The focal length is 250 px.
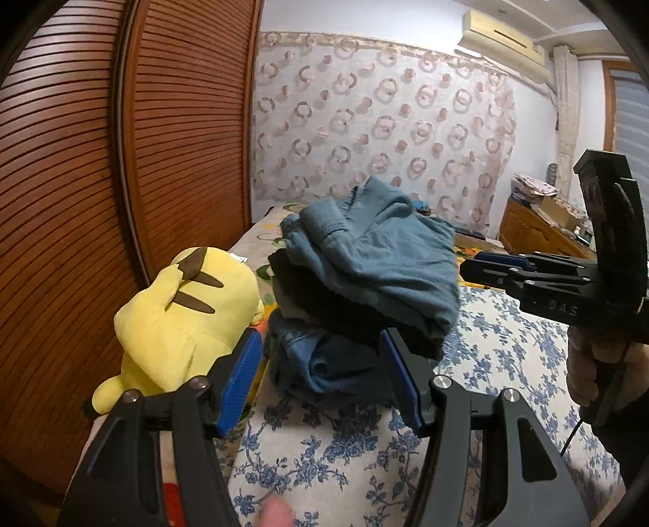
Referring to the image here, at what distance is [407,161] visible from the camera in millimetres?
1814

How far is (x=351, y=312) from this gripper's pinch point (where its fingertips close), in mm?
62

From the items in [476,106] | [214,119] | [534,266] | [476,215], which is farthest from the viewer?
[476,215]

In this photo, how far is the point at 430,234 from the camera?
282mm

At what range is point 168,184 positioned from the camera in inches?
23.06

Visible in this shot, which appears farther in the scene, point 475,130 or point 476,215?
point 476,215

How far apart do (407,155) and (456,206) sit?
0.608 metres

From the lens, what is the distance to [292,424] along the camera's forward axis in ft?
0.666

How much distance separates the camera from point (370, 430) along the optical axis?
0.201 meters

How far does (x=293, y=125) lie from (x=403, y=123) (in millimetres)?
886

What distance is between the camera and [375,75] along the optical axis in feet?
4.820

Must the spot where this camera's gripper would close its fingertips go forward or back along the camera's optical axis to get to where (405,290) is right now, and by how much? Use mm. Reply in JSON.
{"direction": "forward", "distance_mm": 31}

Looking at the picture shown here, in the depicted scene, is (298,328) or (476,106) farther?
(476,106)

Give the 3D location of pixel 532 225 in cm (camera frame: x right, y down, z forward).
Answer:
(167.0, -34.4, 143.5)

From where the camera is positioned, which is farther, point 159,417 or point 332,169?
point 332,169

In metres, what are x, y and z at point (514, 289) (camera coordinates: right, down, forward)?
(0.126, 0.013, 0.128)

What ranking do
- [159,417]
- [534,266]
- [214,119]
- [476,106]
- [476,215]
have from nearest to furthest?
[159,417] → [534,266] → [214,119] → [476,106] → [476,215]

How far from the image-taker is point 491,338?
307 mm

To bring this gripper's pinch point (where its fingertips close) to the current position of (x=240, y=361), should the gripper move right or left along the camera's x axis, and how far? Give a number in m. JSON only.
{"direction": "left", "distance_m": 0.032}

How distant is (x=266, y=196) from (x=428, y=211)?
1416 millimetres

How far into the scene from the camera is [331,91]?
62.50 inches

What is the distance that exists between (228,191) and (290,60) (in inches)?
56.26

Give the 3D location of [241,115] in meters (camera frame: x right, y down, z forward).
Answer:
(-0.360, -0.679, 0.912)

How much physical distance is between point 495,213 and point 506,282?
2.328 m

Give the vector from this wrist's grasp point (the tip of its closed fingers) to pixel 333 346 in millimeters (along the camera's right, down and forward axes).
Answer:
(9, 26, 59)

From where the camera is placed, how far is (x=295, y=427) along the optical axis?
20.1cm

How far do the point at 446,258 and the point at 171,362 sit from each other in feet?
1.313
